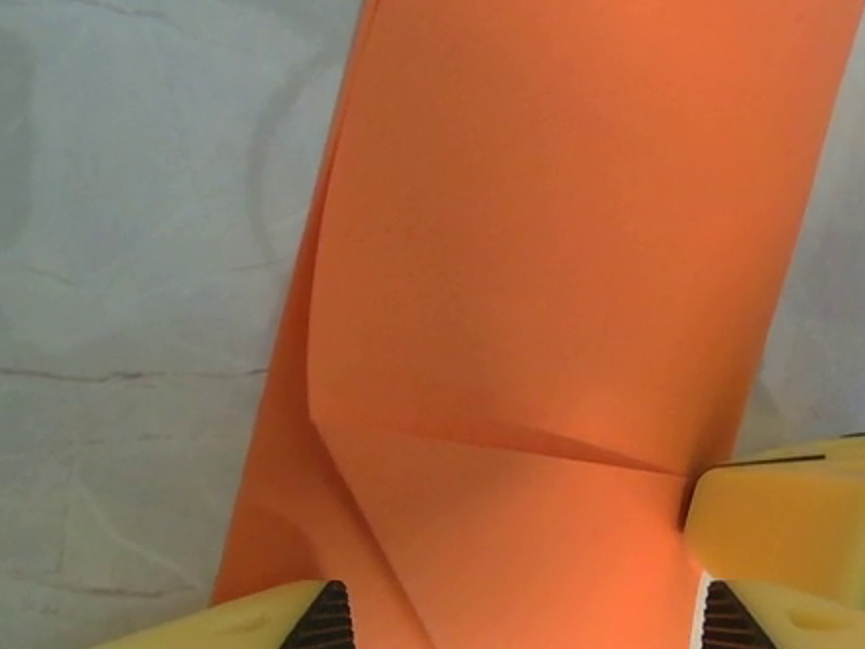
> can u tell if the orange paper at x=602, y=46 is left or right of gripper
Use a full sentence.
Measured against the claw, the orange paper at x=602, y=46 lies right.
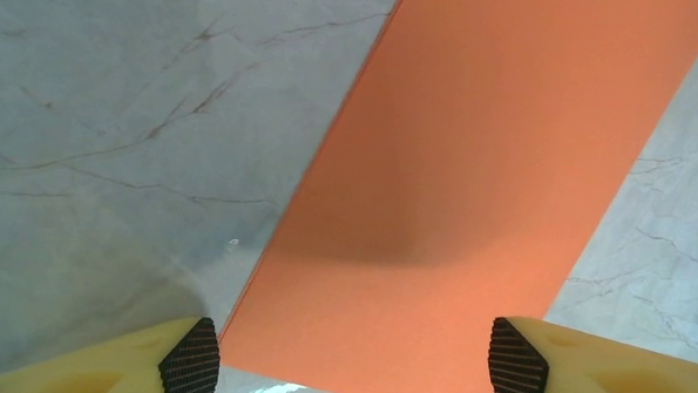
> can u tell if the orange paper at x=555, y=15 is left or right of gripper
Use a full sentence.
Measured against the claw, the orange paper at x=555, y=15 lies right.
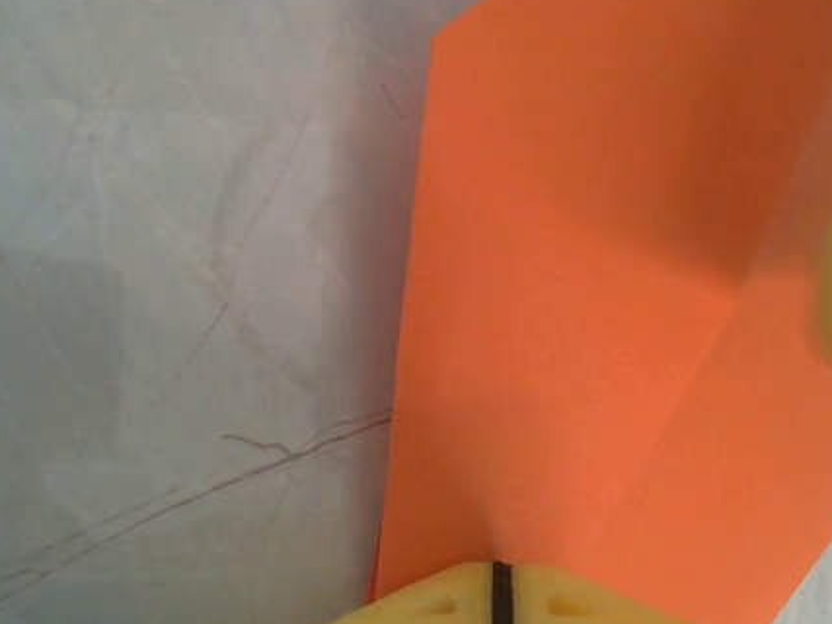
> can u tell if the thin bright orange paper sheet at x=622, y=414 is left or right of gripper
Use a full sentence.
Measured against the claw, the thin bright orange paper sheet at x=622, y=414 lies right.
